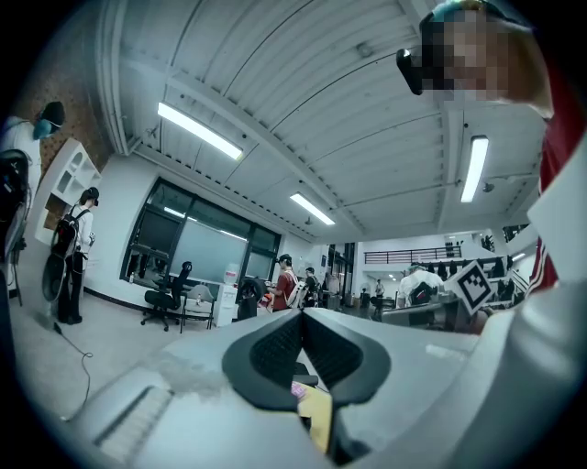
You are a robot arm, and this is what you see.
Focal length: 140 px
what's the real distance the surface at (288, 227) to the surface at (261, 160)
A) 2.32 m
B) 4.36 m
A
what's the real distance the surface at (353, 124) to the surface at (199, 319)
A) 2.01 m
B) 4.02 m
B
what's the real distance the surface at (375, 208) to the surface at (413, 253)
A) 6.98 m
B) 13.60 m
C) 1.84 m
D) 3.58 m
D
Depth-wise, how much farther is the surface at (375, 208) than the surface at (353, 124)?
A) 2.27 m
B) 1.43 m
B
